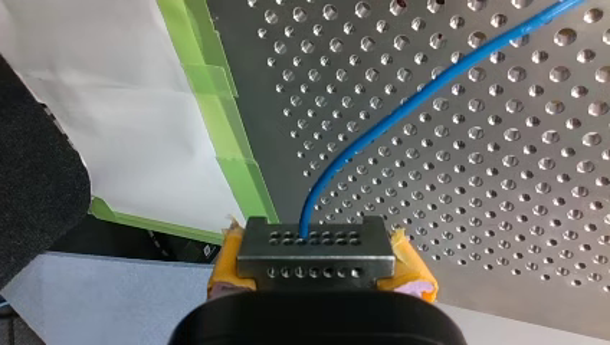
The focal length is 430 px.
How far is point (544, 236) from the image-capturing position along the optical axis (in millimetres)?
299

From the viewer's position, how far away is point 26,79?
0.487m

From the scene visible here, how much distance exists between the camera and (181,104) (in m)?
0.365

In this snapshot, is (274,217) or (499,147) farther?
(274,217)

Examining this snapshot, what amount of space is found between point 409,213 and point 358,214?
0.046 metres

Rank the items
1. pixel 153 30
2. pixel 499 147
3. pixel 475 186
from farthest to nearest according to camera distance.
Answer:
pixel 153 30 → pixel 475 186 → pixel 499 147

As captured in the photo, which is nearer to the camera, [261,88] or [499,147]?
[499,147]

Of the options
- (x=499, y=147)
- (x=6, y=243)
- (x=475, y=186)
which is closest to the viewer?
(x=499, y=147)

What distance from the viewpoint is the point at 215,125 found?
363 millimetres

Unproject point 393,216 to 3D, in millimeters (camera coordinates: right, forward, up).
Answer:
(70, 349, -26)

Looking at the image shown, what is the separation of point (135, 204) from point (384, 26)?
16.15 inches

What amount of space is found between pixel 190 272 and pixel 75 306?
0.821 feet

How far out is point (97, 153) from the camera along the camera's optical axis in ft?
1.692

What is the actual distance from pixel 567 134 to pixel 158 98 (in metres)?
0.307

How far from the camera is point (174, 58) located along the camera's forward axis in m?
0.330

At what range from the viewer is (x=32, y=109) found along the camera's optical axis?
0.512 metres

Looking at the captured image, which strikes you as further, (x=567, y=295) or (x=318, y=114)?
(x=567, y=295)

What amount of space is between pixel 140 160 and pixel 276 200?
0.554ft

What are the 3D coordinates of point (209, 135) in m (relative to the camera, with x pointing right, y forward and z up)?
(-0.085, 0.376, 0.042)

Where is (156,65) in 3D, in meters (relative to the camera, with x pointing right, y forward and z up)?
(-0.120, 0.346, 0.095)

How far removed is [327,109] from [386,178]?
0.069 metres

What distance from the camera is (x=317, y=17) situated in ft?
0.842

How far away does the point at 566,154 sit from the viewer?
0.829 ft
